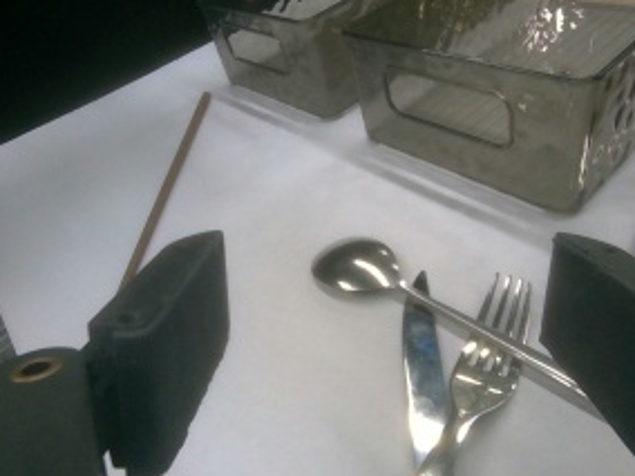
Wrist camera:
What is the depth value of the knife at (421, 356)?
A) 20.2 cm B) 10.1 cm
A) 20.2 cm
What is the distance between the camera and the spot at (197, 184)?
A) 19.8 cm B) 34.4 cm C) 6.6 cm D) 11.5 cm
B) 34.4 cm
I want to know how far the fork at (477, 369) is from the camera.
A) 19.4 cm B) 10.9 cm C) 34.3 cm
A) 19.4 cm
